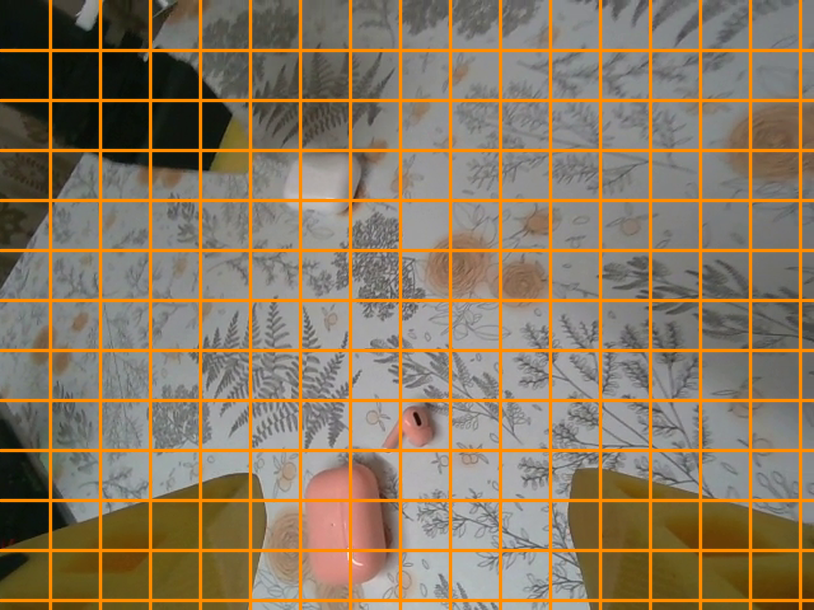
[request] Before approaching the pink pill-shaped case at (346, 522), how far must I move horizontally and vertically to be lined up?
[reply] left: 0.034m and down: 0.142m
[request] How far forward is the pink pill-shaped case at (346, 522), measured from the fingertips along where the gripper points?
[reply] approximately 0.118m
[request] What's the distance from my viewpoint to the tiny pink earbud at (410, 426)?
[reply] approximately 0.268m
